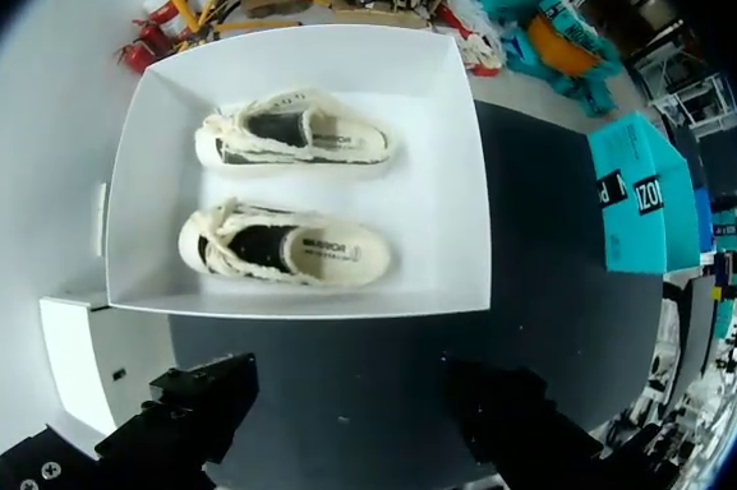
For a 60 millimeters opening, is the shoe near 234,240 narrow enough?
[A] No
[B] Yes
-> A
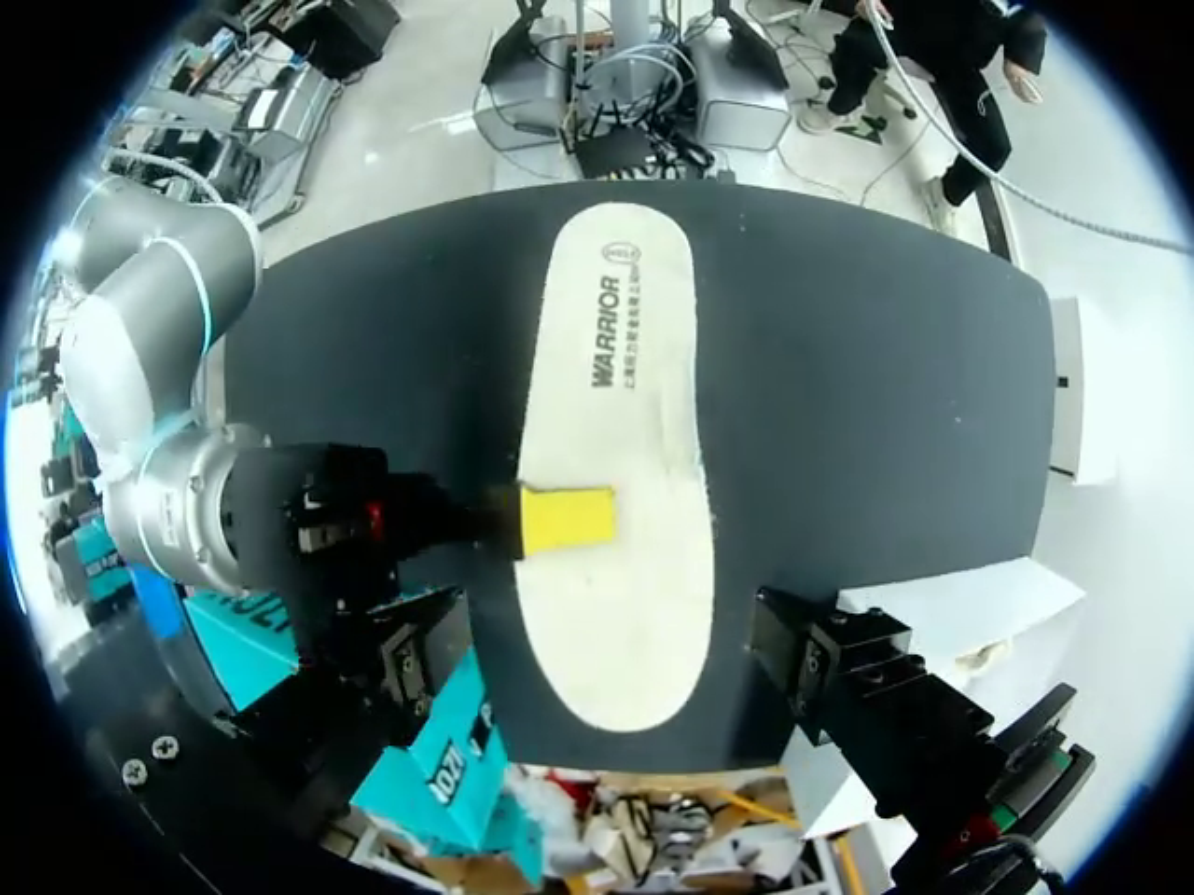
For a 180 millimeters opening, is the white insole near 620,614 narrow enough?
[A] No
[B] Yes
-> B
